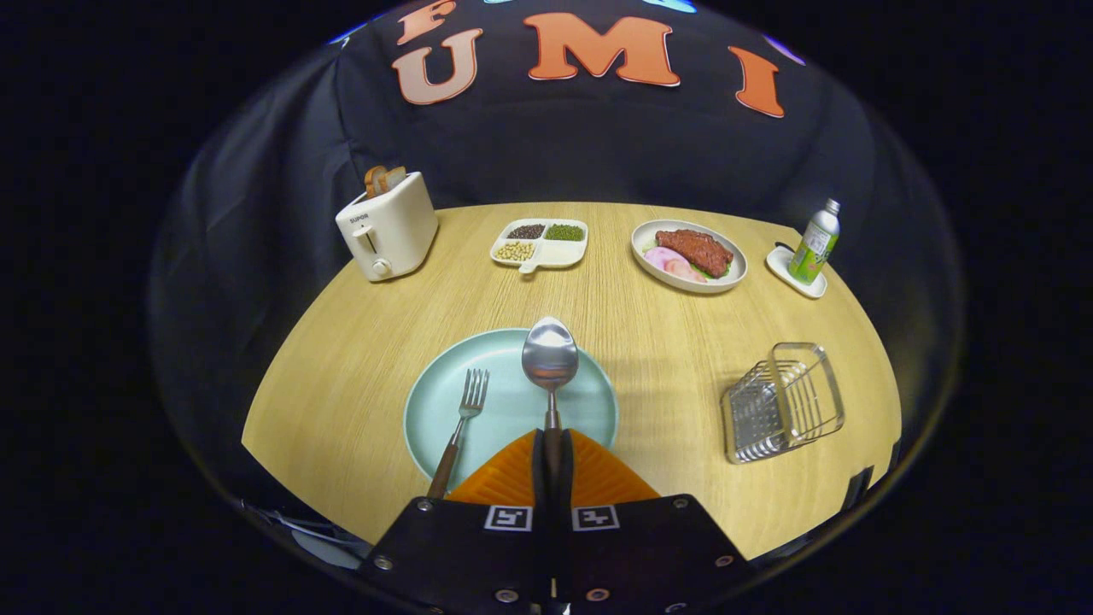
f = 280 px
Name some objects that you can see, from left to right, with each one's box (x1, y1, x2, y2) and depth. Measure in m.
1. white toaster: [336, 172, 438, 282]; 0.374 m
2. bread slice: [378, 167, 406, 194]; 0.366 m
3. light blue plate: [404, 329, 618, 490]; 0.255 m
4. fork: [427, 369, 489, 499]; 0.276 m
5. white divided dish: [490, 219, 588, 274]; 0.436 m
6. white divided dish: [631, 220, 747, 294]; 0.451 m
7. red meat: [656, 229, 733, 278]; 0.391 m
8. white divided dish: [766, 246, 827, 299]; 0.402 m

